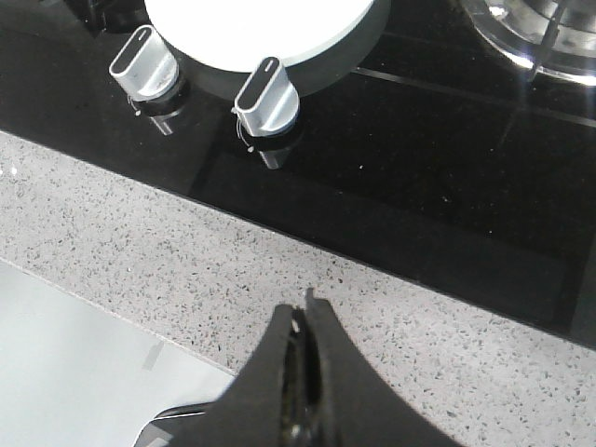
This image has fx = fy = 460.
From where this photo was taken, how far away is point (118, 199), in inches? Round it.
13 in
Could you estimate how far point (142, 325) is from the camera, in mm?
281 mm
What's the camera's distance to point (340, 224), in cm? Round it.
28 cm
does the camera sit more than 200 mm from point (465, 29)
yes
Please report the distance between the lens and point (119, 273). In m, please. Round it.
0.30 m
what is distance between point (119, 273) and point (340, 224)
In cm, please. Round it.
15 cm
